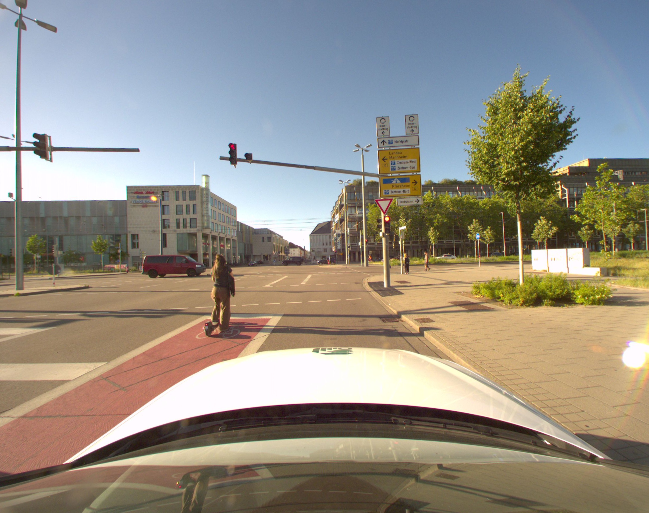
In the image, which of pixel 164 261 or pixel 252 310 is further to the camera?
pixel 164 261

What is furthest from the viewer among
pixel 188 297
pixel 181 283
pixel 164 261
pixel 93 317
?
pixel 164 261

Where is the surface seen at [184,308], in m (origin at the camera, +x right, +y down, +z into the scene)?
(-4.38, 1.60, 7.36)

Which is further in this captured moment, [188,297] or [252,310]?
[188,297]

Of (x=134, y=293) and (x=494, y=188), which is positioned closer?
(x=494, y=188)

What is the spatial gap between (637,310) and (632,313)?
390mm

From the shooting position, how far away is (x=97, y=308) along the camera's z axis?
7571mm

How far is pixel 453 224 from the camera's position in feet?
195

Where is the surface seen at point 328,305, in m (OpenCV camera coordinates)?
(-0.01, 1.55, 7.63)

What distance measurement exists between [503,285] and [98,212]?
81927 millimetres

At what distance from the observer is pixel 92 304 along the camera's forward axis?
831cm

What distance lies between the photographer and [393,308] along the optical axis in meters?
6.75

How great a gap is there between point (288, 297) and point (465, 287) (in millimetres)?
6904

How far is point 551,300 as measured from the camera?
250 inches

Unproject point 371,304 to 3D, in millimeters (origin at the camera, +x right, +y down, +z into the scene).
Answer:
(1297, 1510, 7484)

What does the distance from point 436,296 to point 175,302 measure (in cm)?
895

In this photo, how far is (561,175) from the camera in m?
6.87

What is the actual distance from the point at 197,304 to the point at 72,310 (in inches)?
133

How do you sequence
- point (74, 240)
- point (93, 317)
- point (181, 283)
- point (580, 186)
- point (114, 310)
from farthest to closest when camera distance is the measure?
1. point (580, 186)
2. point (74, 240)
3. point (181, 283)
4. point (114, 310)
5. point (93, 317)

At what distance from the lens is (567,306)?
569cm

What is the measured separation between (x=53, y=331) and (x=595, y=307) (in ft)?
39.4

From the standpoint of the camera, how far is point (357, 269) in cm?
2468

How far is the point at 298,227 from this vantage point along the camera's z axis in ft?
112
